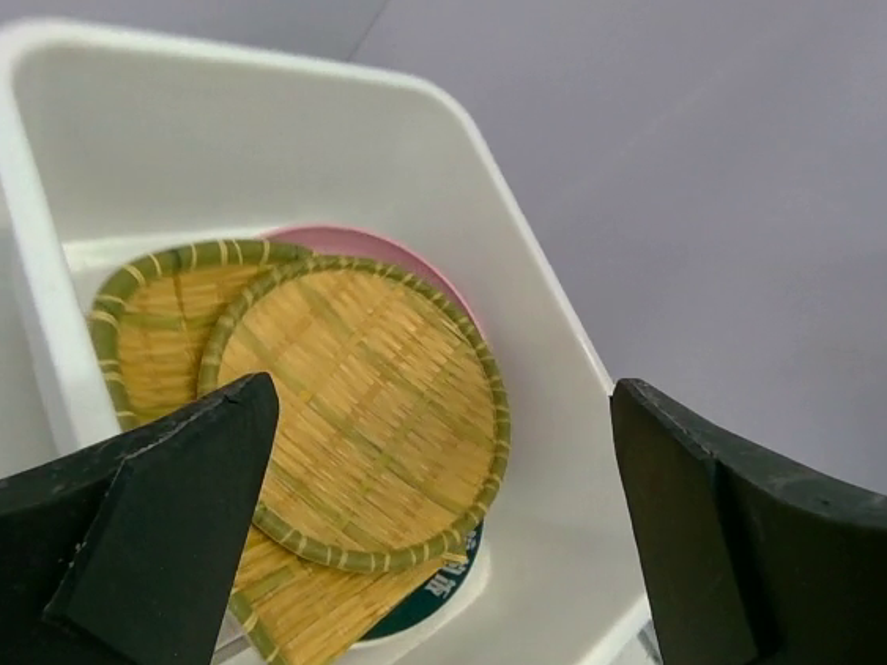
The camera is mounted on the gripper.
<question>How far away does the plastic bin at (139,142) sit from the point where this was shot? Report lengths in mm. Leave out the unit.</question>
<answer>326</answer>
<question>Does the plastic bin lie on the left-hand or right-hand side of the gripper?</question>
<answer>left</answer>
